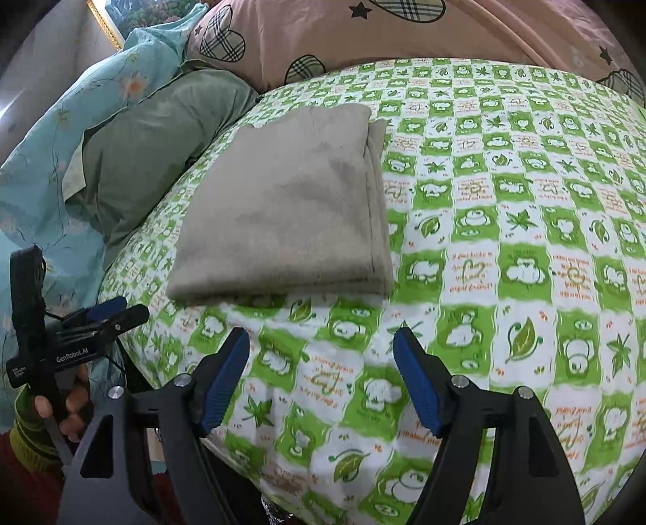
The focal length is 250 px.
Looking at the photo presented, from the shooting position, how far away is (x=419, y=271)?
17.6 cm

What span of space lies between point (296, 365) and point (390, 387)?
0.067m

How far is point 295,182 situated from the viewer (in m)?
0.211

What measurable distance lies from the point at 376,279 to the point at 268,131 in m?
0.271

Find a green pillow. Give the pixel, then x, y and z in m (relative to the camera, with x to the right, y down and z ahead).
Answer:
(161, 133), at (-0.377, -0.313, 0.437)

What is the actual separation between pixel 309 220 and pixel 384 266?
0.229ft

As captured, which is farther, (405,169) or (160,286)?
(160,286)

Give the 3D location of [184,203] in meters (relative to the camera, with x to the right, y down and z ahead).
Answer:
(-0.261, -0.120, 0.416)

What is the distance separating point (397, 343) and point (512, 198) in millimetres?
166

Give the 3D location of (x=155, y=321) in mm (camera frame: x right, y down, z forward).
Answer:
(-199, 66, 246)

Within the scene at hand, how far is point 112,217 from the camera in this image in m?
0.431

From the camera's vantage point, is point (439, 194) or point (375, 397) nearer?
point (375, 397)

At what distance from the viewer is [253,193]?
22.2 cm

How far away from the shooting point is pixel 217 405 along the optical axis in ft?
0.243

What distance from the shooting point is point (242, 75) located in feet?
1.767

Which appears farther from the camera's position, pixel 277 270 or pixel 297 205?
pixel 297 205

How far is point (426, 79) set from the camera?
0.326 metres

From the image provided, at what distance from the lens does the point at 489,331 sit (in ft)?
0.380
